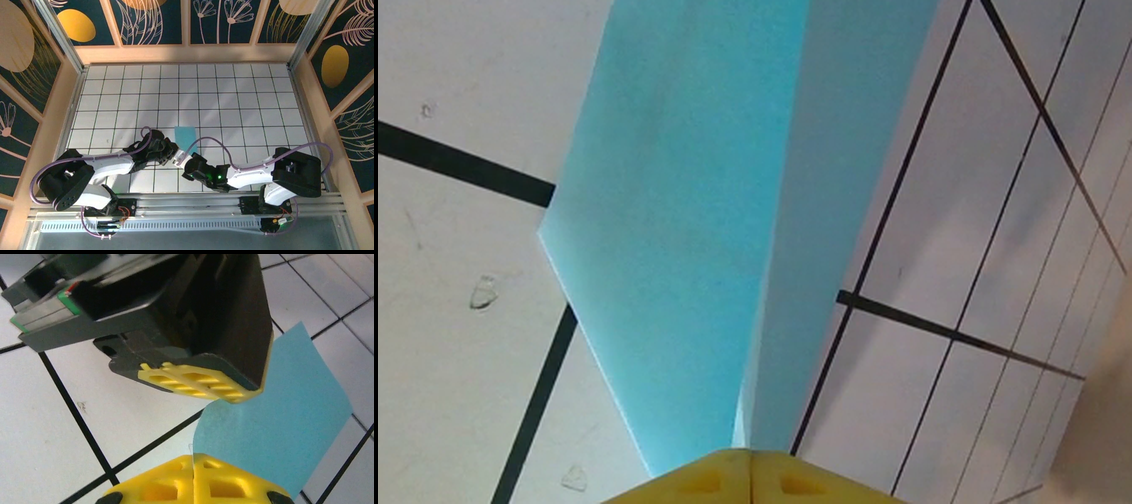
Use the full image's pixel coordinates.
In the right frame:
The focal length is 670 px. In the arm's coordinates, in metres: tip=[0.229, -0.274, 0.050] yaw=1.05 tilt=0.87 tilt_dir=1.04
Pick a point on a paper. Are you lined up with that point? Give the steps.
Paper: pixel (702, 167)
Where the gripper would land if it went straight down: (562, 365)
Offset right in the picture: about 0.034 m
Offset up in the picture: about 0.027 m
Picture right, in the arm's axes = (cos(yaw), sin(yaw)) = (cos(1.05), sin(1.05)) = (0.498, 0.867)
Picture up, in the arm's axes = (-sin(yaw), cos(yaw)) = (-0.867, 0.498)
Move = offset right * picture right + offset up * picture up = 0.034 * (0.498, 0.867) + 0.027 * (-0.867, 0.498) = (-0.006, 0.043) m
Goal = tip + move = (0.229, -0.274) + (-0.006, 0.043) = (0.223, -0.231) m
Length of the move = sqrt((-0.006)^2 + 0.043^2) = 0.043 m
Lined up (within 0.02 m)? 0.043 >= 0.02, so no
